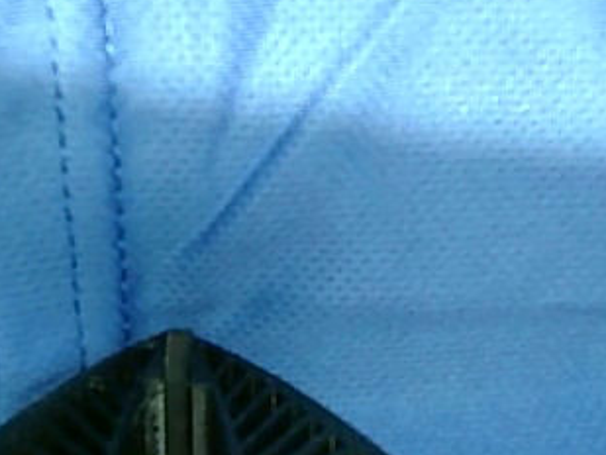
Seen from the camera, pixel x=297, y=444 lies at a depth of 10 cm.
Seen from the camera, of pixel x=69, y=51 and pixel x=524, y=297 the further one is pixel x=524, y=297.
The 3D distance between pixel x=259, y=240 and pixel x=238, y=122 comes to 2 cm.
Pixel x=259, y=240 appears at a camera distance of 13 cm.
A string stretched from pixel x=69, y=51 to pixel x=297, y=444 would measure 6 cm.
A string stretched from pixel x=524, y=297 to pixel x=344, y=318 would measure 3 cm.
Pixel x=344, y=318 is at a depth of 14 cm.
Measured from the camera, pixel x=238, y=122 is 12 cm away.
